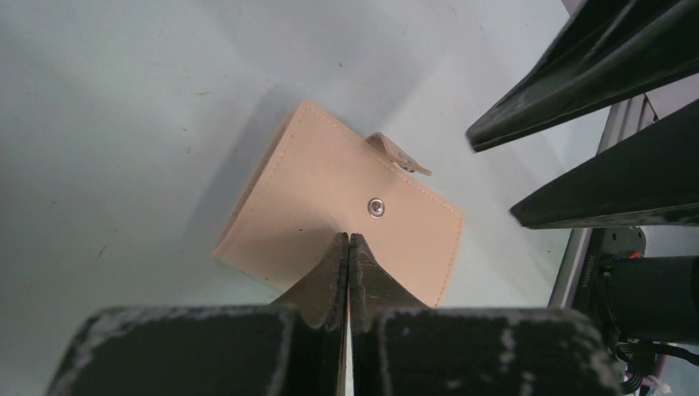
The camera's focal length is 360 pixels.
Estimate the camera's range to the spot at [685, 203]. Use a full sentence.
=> From the lens, the spot at [685, 203] is about 89 mm away.
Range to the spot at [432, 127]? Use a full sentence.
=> In this image, the depth of the spot at [432, 127] is roughly 231 mm.
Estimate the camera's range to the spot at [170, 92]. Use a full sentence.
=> Relative to the camera, the spot at [170, 92] sits at a depth of 148 mm.
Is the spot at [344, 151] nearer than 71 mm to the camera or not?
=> no
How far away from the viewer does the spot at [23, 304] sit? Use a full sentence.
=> Measured from the camera, the spot at [23, 304] is 113 mm away.
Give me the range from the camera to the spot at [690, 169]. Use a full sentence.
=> Along the camera's viewing axis, the spot at [690, 169] is 95 mm out.
